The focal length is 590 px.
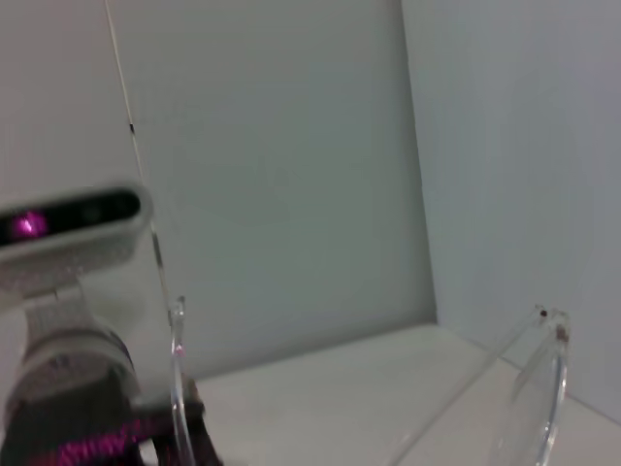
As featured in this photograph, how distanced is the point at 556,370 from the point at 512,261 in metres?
0.118

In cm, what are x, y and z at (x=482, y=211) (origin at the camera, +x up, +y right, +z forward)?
(2.7, 18.9, 67.3)

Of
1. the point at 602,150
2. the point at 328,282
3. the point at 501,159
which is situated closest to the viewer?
the point at 602,150

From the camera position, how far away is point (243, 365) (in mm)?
767

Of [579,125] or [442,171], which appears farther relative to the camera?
[442,171]

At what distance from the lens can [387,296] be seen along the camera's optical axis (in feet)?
2.667

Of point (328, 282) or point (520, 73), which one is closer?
point (520, 73)

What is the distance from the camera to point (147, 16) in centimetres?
65.1

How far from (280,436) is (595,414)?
295 millimetres

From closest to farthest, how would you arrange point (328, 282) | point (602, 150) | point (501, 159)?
1. point (602, 150)
2. point (501, 159)
3. point (328, 282)

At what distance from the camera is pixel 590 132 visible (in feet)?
1.633

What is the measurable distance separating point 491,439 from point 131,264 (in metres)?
0.436

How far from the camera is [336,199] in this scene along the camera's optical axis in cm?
76.4

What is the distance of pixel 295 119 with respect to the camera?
726mm

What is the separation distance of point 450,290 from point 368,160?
0.204 m

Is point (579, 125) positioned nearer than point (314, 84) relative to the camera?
Yes

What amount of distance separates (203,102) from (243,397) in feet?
1.134

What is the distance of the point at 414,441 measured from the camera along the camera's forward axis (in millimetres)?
537

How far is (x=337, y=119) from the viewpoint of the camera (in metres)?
0.744

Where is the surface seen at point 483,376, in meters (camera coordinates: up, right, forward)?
(-0.154, 0.181, 0.643)

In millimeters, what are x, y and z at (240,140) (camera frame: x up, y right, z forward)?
(114, -93, 709)

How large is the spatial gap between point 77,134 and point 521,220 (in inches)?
19.13

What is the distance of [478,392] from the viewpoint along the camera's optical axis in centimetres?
60.9
